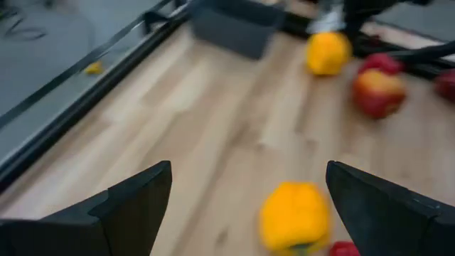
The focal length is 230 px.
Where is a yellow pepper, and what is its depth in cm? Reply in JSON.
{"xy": [294, 215], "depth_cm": 24.3}
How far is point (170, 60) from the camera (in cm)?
46.5
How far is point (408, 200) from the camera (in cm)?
6.7
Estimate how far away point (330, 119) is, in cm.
41.2
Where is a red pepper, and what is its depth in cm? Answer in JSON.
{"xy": [379, 61], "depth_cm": 43.0}
